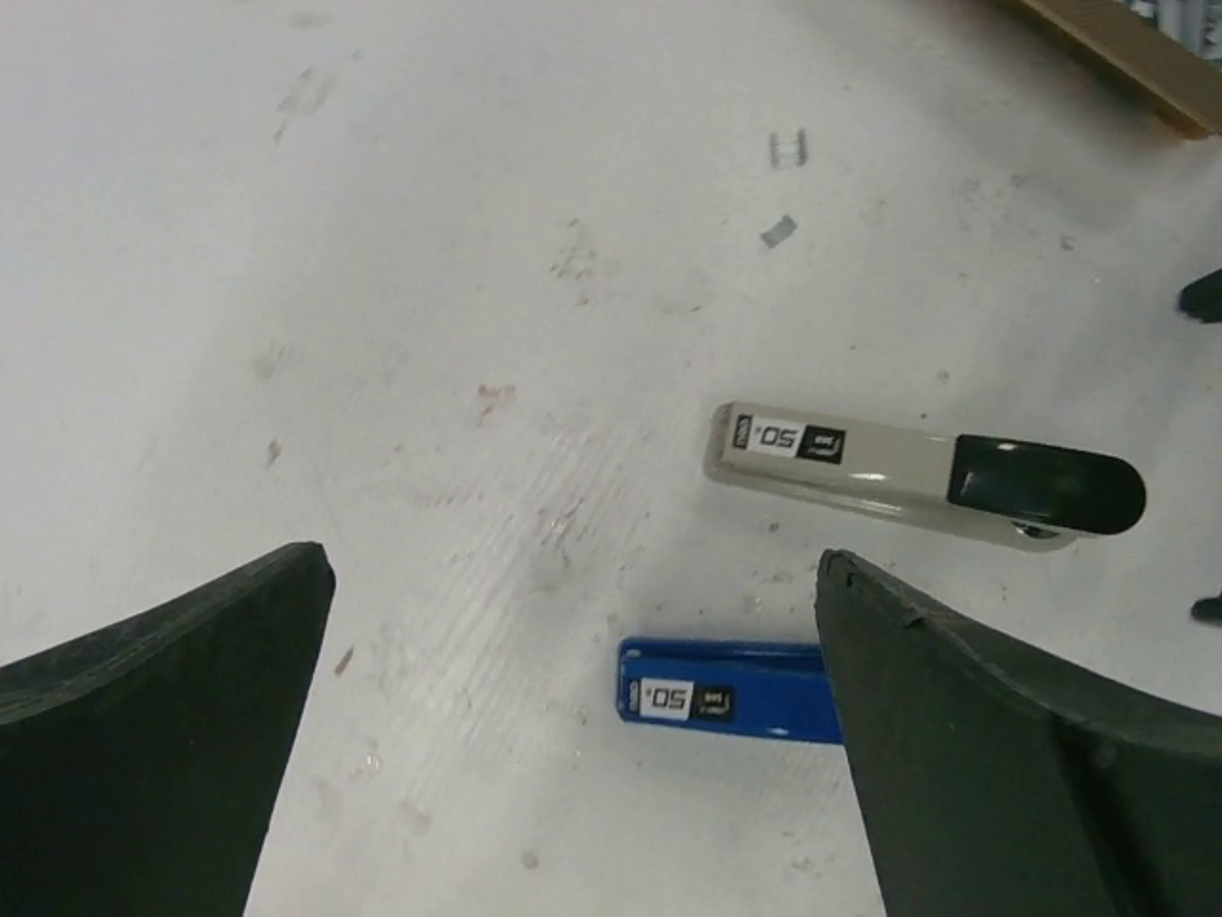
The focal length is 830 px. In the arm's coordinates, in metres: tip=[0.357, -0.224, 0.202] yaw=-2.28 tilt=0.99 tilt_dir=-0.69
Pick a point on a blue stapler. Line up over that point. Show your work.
Blue stapler: pixel (713, 686)
Going straight down, the gripper lands at: (602, 556)
Gap right in the picture: about 0.042 m
Gap up in the picture: about -0.046 m
Picture right, in the arm's axes = (cos(yaw), sin(yaw)) = (cos(-2.28), sin(-2.28)) = (-0.651, -0.759)
Picture up, in the arm's axes = (-sin(yaw), cos(yaw)) = (0.759, -0.651)
Move = gap right * picture right + gap up * picture up = 0.042 * (-0.651, -0.759) + (-0.046) * (0.759, -0.651) = (-0.062, -0.002) m
Target = tip + move = (0.357, -0.224) + (-0.062, -0.002) = (0.295, -0.226) m
Distance to move = sqrt((-0.062)^2 + (-0.002)^2) = 0.062 m
Lined up already (within 0.02 m)? 0.062 >= 0.02, so no
